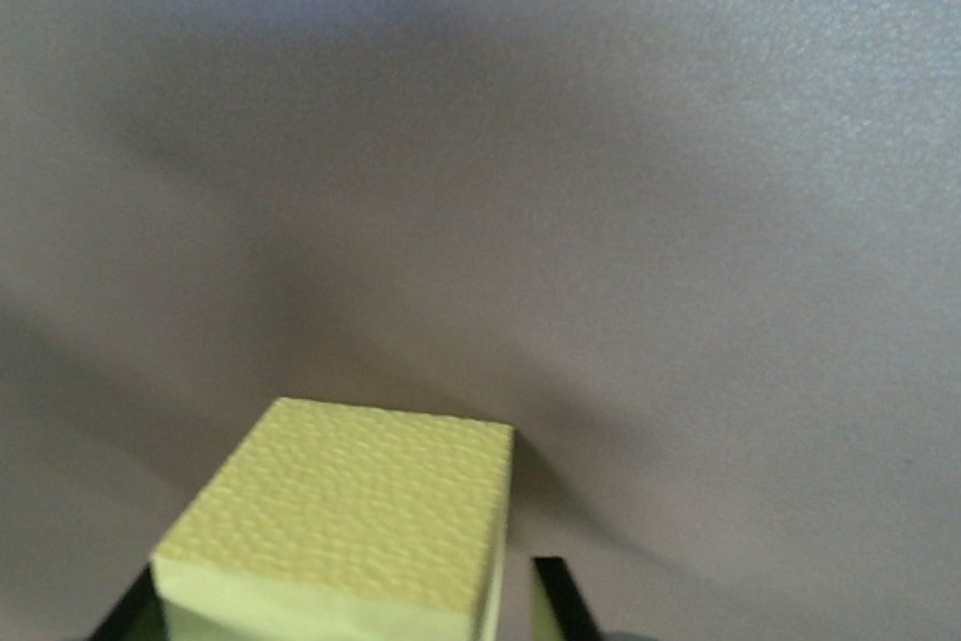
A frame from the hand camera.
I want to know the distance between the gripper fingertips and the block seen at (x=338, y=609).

4.8 cm.

